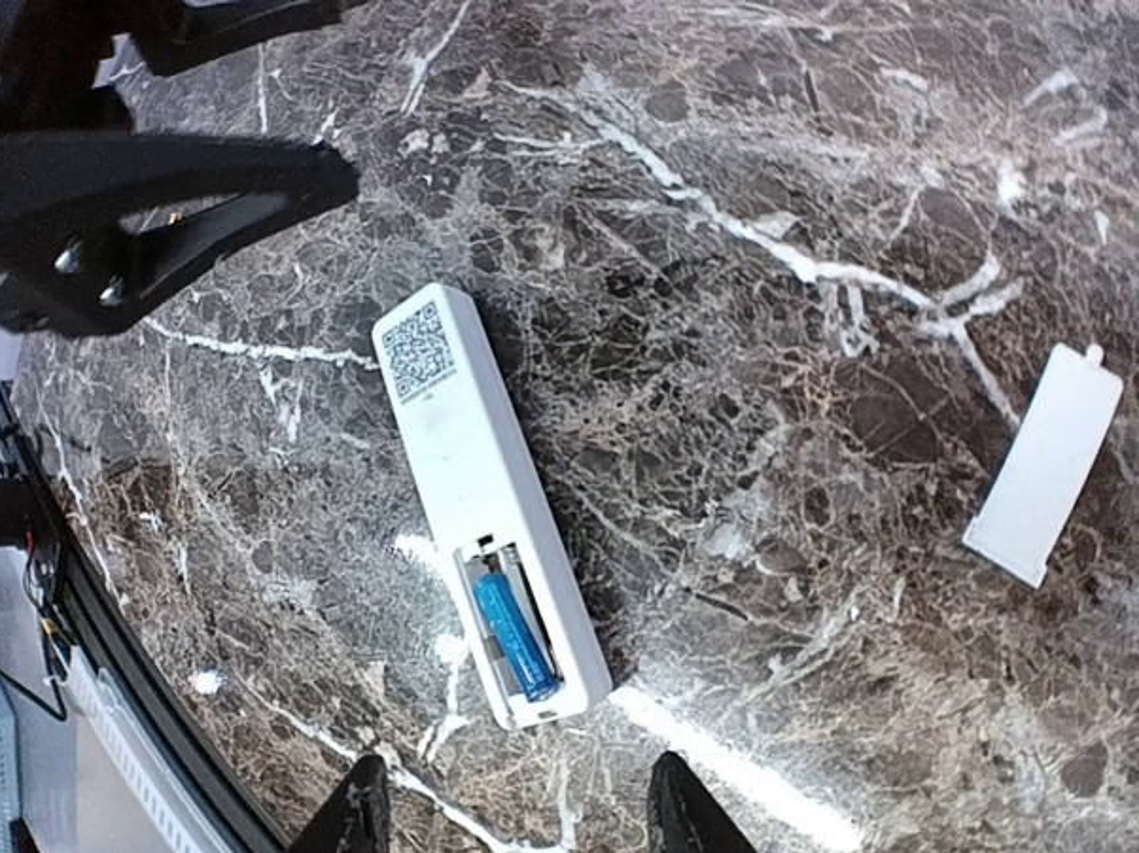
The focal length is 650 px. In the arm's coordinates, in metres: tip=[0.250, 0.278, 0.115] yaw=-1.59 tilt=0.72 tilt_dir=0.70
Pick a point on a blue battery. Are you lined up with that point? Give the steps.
Blue battery: pixel (492, 591)
Going straight down, the gripper lands at: (695, 648)
Gap right in the image ≈ -0.058 m
Gap up in the image ≈ 0.018 m
Image right, in the arm's axes = (cos(yaw), sin(yaw)) = (cos(-1.59), sin(-1.59)) = (-0.019, -1.000)
Image up, in the arm's axes = (-sin(yaw), cos(yaw)) = (1.000, -0.019)
Move = gap right · image right + gap up · image up = -0.058 · (-0.019, -1.000) + 0.018 · (1.000, -0.019) = (0.019, 0.058) m
Target = tip + move = (0.250, 0.278) + (0.019, 0.058) = (0.269, 0.336) m
Distance to move = √(0.019² + 0.058²) = 0.061 m
Lined up (within 0.02 m)? 0.061 ≥ 0.02, so no
